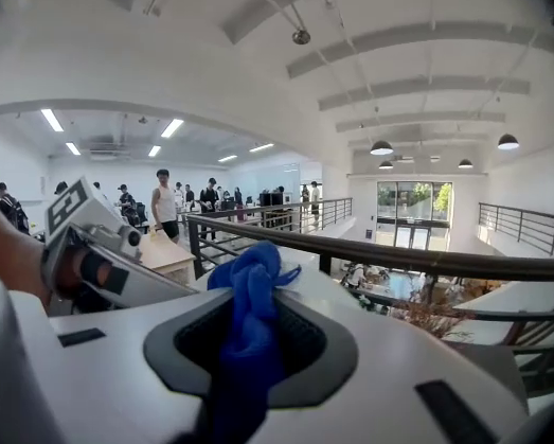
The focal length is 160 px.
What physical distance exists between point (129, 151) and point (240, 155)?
3848mm

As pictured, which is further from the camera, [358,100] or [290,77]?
[358,100]

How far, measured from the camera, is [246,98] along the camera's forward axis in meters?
1.967

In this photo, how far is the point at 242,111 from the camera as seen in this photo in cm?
195.6

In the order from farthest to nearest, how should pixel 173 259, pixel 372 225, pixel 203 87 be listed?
pixel 372 225
pixel 203 87
pixel 173 259

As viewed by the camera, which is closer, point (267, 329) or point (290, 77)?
point (267, 329)

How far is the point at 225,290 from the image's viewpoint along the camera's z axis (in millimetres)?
92

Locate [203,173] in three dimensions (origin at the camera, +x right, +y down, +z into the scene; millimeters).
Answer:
(-2635, -1764, 5250)

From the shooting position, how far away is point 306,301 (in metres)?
0.084

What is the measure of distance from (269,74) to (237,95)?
107.2 cm

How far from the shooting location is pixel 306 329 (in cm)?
7.0

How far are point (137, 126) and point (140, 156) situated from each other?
1.286m

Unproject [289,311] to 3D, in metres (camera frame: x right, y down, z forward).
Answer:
(0.007, 0.047, 0.080)

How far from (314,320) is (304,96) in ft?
14.427

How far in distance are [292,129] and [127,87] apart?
2846 millimetres

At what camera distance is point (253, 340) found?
0.081 meters

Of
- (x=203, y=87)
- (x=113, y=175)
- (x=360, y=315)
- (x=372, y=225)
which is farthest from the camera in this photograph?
(x=372, y=225)

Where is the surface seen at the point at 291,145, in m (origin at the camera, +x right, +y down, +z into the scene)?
(0.321, -1.519, 3.005)

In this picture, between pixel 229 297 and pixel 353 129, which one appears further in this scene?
pixel 353 129

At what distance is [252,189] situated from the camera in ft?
18.136

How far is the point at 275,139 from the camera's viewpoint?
8.528 ft

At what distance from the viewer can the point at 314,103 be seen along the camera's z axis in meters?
3.520

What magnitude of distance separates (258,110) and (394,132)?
15.345ft
